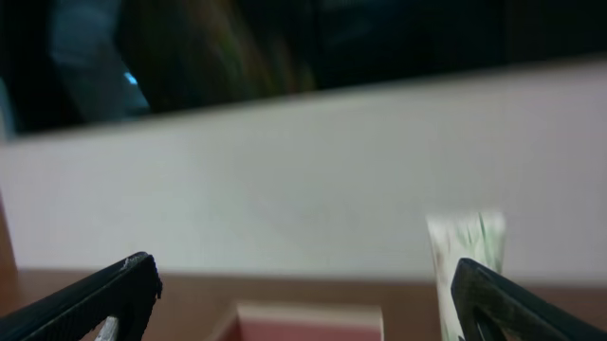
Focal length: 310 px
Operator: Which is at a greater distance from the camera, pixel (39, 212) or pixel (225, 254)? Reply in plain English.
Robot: The farther one is pixel (39, 212).
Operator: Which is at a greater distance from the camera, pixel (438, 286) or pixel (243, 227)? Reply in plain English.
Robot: The farther one is pixel (243, 227).
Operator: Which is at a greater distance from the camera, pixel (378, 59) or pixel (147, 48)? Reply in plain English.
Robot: The farther one is pixel (147, 48).
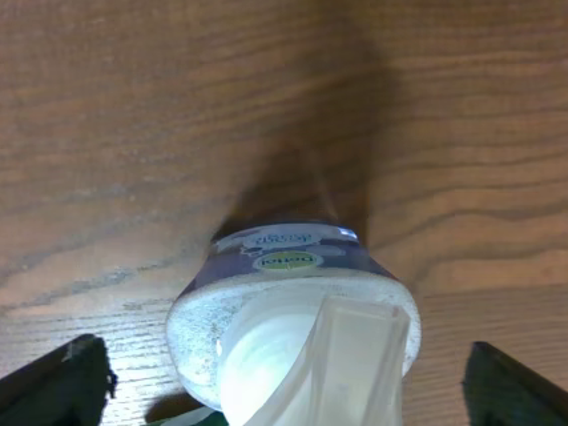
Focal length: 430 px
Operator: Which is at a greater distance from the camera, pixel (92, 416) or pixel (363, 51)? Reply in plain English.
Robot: The farther one is pixel (363, 51).
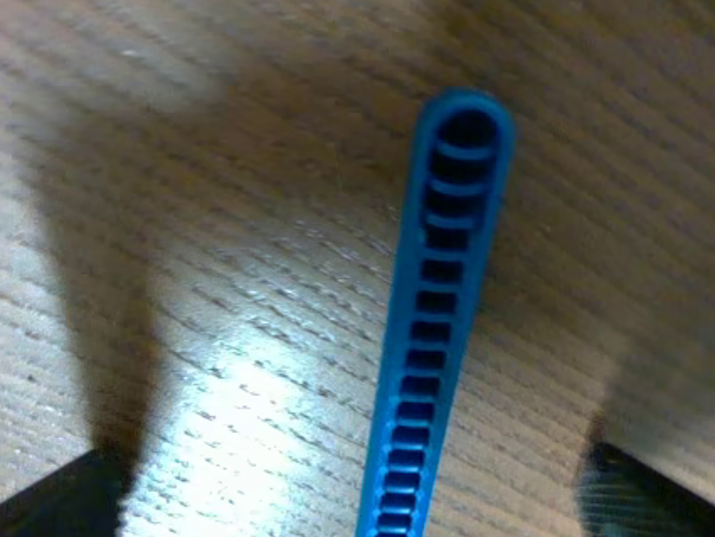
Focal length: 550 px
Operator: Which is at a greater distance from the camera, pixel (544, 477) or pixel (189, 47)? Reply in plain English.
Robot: The farther one is pixel (544, 477).
